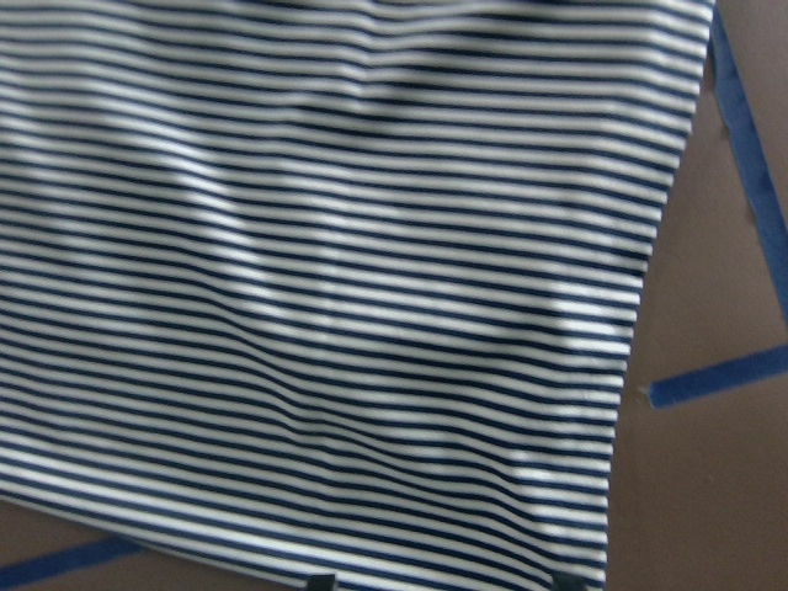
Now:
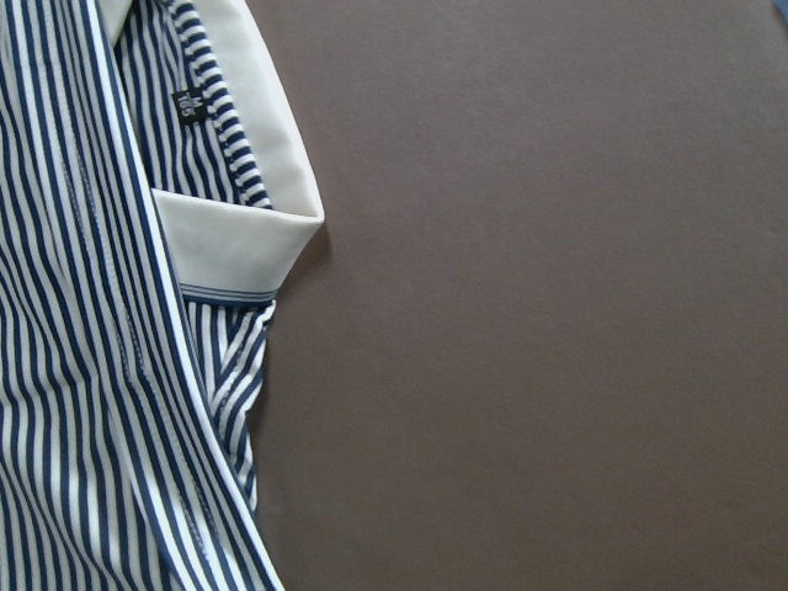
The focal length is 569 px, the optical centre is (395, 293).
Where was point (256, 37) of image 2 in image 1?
out of view
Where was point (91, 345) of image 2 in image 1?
out of view
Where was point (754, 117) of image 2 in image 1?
out of view
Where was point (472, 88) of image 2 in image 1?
out of view
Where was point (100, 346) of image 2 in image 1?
out of view
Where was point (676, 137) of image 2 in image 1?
out of view
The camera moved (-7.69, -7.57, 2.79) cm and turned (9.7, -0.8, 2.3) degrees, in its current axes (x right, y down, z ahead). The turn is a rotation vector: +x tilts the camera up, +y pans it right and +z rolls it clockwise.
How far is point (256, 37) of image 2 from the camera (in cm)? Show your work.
Same point in image 1: out of view, so can't triangulate
Estimated depth: about 23.6 cm
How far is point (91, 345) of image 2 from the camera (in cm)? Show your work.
Same point in image 1: out of view, so can't triangulate
Estimated depth: about 22.4 cm
